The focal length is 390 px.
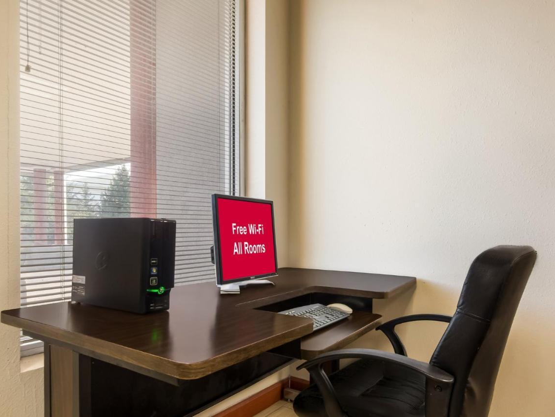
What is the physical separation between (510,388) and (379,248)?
90 cm

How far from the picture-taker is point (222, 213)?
1.75 meters

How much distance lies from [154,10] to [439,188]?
1804 millimetres

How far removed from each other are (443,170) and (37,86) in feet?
6.39

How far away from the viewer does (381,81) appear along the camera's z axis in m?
2.28

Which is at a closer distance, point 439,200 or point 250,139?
point 439,200

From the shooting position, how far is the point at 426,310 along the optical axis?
2095 mm

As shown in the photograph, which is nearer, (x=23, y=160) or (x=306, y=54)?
(x=23, y=160)

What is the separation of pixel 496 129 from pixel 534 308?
2.84ft

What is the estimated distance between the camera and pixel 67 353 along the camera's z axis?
1184 mm

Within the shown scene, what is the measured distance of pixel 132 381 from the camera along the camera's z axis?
1459mm

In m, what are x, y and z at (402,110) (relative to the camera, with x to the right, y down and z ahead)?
(0.71, -0.55, 2.20)

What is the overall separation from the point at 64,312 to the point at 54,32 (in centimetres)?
118

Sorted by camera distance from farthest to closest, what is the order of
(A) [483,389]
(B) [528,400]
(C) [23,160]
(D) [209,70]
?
(D) [209,70]
(B) [528,400]
(C) [23,160]
(A) [483,389]

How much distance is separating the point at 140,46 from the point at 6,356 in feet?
5.02

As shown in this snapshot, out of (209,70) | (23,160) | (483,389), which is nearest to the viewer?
(483,389)

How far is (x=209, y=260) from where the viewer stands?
2.37 meters

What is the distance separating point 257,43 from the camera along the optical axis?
2523mm

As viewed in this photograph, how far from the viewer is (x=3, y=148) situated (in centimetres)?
136

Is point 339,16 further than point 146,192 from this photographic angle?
Yes

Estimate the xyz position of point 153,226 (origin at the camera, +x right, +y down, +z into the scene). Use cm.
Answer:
(-39, 6, 122)

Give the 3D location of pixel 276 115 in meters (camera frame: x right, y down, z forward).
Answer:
(-0.01, -0.62, 2.58)

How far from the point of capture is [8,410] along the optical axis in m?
1.35
